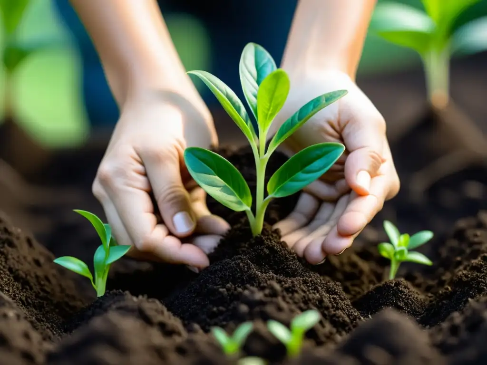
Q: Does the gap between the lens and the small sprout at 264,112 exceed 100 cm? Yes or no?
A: No
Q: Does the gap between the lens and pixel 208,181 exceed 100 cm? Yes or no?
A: No
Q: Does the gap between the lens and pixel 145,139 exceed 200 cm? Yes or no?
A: No
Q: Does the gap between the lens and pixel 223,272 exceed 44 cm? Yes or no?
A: Yes
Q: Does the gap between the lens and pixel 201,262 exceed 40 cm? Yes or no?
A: Yes
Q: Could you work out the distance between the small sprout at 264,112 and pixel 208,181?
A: Approx. 7.9 cm
